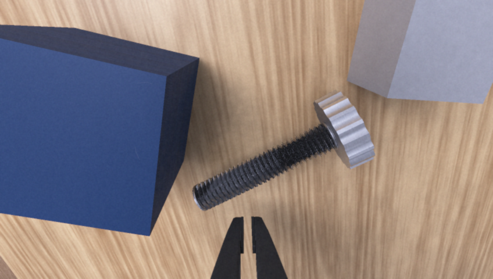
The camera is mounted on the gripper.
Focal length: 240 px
| end effector tip to the spot at (x=185, y=114) distance (centimetres) | 6.7 |
| the block at (x=425, y=50) from gripper fingertips (centimetres) | 11.1 |
| left/right shift for the cube at (x=90, y=127) (centimetres; count right as positive) | -4.9 |
| the bolt from gripper fingertips (centimetres) | 6.3 |
| fingertips to the spot at (x=293, y=34) along approach axis (centimetres) | 2.6 |
